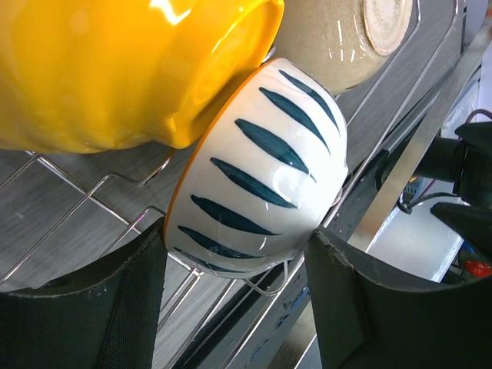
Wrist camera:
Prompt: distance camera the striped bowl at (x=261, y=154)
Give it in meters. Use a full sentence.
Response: From the lens, the striped bowl at (x=261, y=154) is about 0.099 m away.

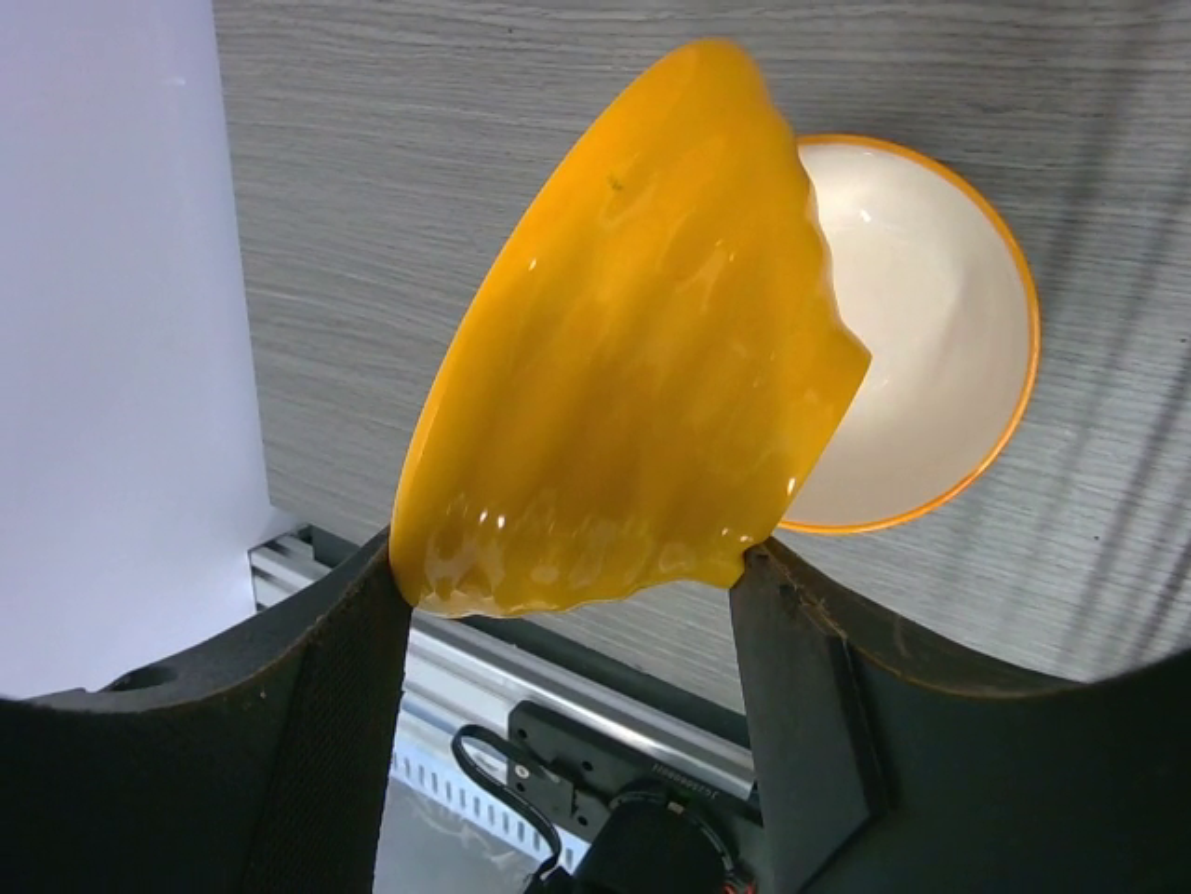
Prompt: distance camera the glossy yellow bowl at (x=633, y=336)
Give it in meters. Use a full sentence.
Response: From the lens, the glossy yellow bowl at (x=633, y=336) is about 0.119 m away.

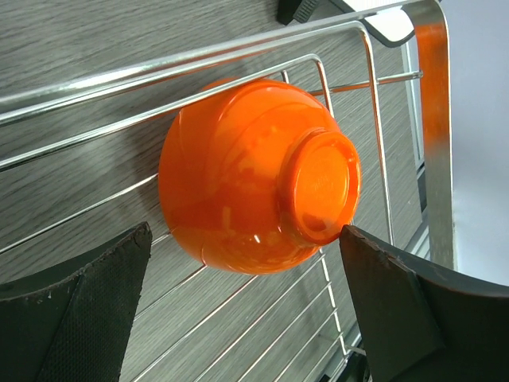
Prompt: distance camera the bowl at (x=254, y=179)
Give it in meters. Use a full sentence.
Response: From the lens, the bowl at (x=254, y=179) is about 0.124 m away.

